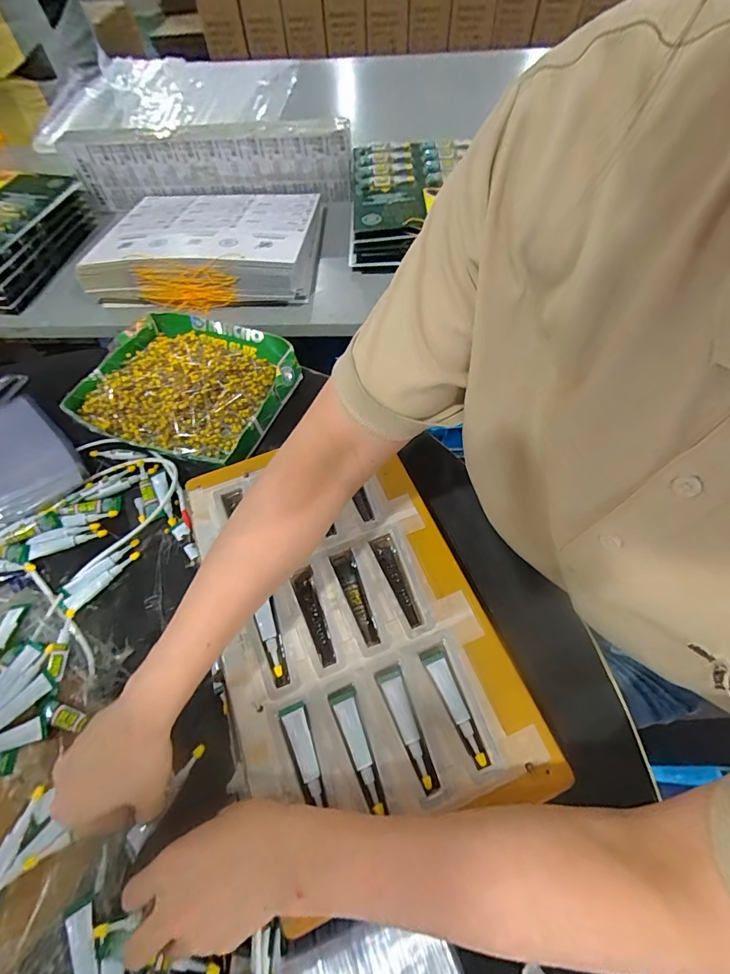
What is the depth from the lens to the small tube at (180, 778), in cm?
33.3
